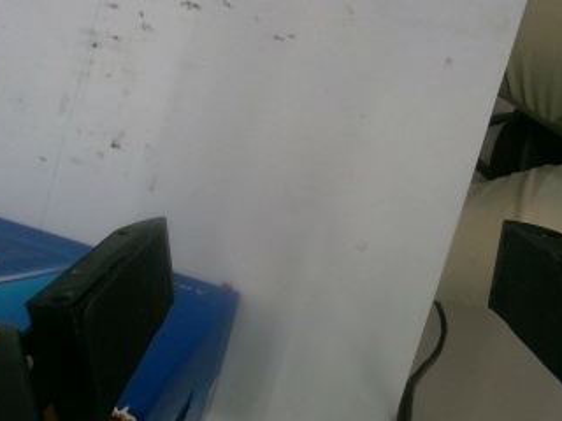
Which object lies further away from the lens, the point at (324, 106) or the point at (122, 267)?
It's the point at (324, 106).
Give an estimate of the distance between the point at (327, 344) and the point at (274, 79).
About 205 mm, straight-line.
How far is the point at (399, 167) away from the point at (122, 267)?
I get 241 mm.
I'd like the distance from the camera to the point at (320, 386).
It's roughly 292 mm from the lens.
Find out if the point at (327, 344) is farther than 700 mm from the camera
no
